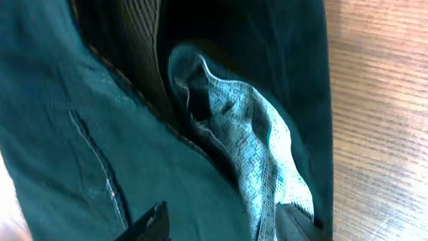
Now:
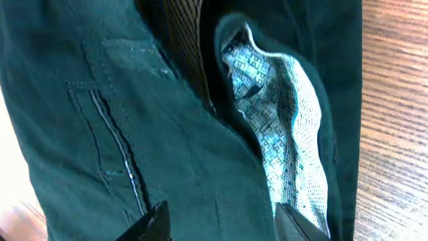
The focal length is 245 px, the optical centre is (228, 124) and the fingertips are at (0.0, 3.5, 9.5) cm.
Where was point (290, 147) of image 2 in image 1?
[269, 160]
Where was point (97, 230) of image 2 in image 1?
out of view
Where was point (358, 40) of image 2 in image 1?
[325, 59]
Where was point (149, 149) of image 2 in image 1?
[127, 168]
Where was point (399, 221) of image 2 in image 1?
[377, 233]
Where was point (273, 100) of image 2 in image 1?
[247, 114]
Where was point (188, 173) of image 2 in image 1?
[168, 190]
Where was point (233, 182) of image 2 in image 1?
[209, 202]
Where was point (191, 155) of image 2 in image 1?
[169, 173]
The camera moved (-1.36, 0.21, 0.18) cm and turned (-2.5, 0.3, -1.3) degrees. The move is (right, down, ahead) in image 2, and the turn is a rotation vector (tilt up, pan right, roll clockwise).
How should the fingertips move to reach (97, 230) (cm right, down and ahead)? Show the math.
Same point in image 1: out of view, so can't triangulate
Depth by eye ≈ 20.0 cm
Right of the camera ≈ -10.9 cm
Down from the camera ≈ 8.8 cm
Offset = (right, down, depth) − fingertips = (-10.9, 8.8, 20.0) − (0.0, 3.5, 9.5) = (-10.9, 5.3, 10.5) cm
Would the fingertips close on that exact spot? no
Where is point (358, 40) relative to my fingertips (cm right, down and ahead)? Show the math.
Same point in image 1: (325, 59)
Lens distortion: small
With the camera's turn undone = (325, 59) rotated by (2.5, -0.3, 1.3) degrees = (326, 50)
Disparity in x = 326 − 358 = -32 px
Pixels from centre = 326 − 228 = 98 px
Depth = (focal length × move right − pixels from centre × move ahead) / disparity = (245 × (-1.36) − 98 × 0.18) / (-32) = (-333.2 − 17.64) / (-32) = -350.84 / (-32) = 11.0 cm
Right of the camera = (x − centre x) × depth / focal length = (358 − 228) × 11.0 / 245 = 5.8 cm
Down from the camera = (y − centre y) × depth / focal length = (40 − 124) × 11.0 / 245 = -3.8 cm
Offset = (right, down, depth) − fingertips = (5.8, -3.8, 11.0) − (0.0, 3.5, 9.5) = (5.8, -7.3, 1.5) cm
Would the fingertips close on that exact spot? no
